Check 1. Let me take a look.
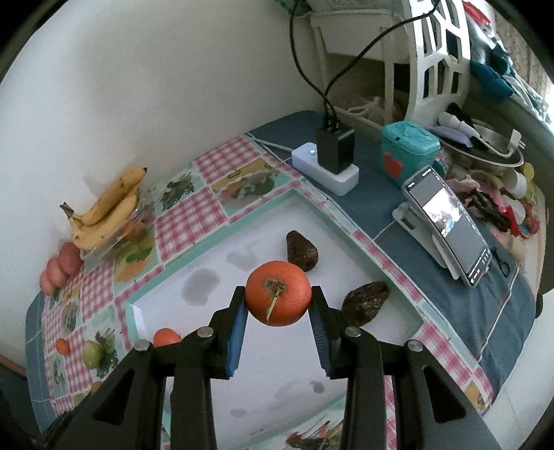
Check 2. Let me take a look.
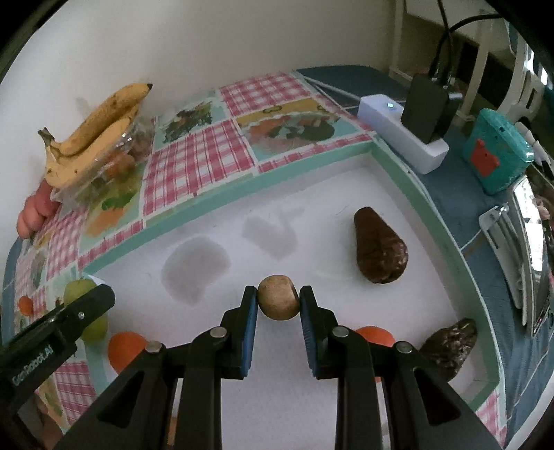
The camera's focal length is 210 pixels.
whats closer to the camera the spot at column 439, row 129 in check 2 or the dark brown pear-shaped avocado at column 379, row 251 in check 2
dark brown pear-shaped avocado at column 379, row 251 in check 2
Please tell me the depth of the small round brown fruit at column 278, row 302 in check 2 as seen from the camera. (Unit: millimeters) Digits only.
107
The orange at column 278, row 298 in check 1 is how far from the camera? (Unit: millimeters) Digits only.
100
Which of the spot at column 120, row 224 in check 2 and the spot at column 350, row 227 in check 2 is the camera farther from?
spot at column 120, row 224 in check 2
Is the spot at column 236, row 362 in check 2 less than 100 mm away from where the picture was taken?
yes
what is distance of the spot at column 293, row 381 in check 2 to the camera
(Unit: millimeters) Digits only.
114
